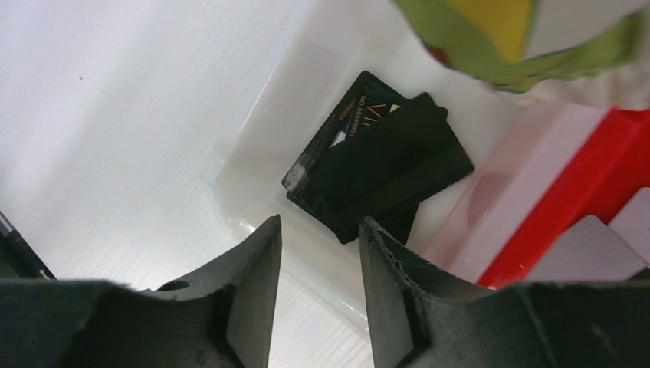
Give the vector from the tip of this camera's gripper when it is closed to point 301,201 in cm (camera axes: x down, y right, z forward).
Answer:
(-0.7, -1.2, 6.2)

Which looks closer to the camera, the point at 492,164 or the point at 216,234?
the point at 492,164

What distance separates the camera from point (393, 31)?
7.80 inches

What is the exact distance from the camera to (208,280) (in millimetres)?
78

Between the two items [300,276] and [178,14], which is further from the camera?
[178,14]

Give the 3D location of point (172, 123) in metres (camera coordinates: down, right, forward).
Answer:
(-0.045, -0.111, 0.244)

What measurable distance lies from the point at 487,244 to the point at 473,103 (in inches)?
3.96

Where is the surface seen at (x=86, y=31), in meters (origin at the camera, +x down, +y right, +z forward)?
(-0.123, -0.189, 0.262)

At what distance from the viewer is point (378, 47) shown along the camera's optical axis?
201 mm

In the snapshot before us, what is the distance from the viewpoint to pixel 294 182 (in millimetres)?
214

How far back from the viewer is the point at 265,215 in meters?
0.23

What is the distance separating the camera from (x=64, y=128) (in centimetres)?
27.3

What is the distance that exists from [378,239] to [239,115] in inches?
6.13

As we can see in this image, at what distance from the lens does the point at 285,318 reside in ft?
0.75

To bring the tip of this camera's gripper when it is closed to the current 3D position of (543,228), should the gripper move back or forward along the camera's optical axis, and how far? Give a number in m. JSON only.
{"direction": "back", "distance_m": 0.038}

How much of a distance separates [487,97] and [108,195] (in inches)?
11.08

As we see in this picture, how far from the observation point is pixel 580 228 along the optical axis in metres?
0.17

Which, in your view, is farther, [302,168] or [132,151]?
[132,151]

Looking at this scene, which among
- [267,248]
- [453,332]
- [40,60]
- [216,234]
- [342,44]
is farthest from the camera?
[40,60]

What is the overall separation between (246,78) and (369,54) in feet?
0.28

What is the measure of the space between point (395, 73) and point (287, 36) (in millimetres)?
76

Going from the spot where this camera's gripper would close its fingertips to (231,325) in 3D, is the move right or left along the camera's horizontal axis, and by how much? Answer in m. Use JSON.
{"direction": "left", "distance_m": 0.018}

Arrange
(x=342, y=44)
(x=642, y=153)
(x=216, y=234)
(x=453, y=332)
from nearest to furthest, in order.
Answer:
(x=453, y=332)
(x=642, y=153)
(x=342, y=44)
(x=216, y=234)

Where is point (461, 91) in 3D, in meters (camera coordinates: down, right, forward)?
(-0.054, 0.079, 0.189)

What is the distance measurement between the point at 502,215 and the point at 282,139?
0.14m

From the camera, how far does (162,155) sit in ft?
0.81

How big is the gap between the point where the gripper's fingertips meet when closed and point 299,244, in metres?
0.05
